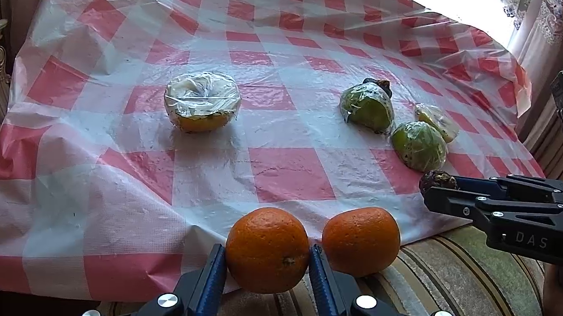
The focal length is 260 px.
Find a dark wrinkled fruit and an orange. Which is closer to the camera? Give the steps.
Dark wrinkled fruit: pixel (434, 178), depth ≈ 17.5 cm
Orange: pixel (266, 247), depth ≈ 10.9 cm
Compare the depths: 10.9 < 17.5
Closer to the camera: orange
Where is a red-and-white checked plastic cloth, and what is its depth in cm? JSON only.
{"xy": [105, 201], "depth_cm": 12.0}
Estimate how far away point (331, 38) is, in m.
0.499
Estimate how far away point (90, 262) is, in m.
0.104
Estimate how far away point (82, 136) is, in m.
0.165
